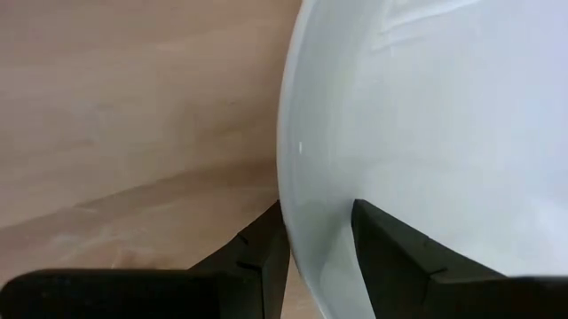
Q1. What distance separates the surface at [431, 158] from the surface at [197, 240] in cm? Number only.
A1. 10.0

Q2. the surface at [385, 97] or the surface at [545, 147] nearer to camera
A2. surface at [385, 97]

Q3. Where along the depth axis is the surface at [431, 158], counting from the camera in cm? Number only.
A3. 12.0

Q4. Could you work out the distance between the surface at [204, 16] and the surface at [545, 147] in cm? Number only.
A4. 15.9

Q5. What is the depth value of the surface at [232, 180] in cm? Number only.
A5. 10.9

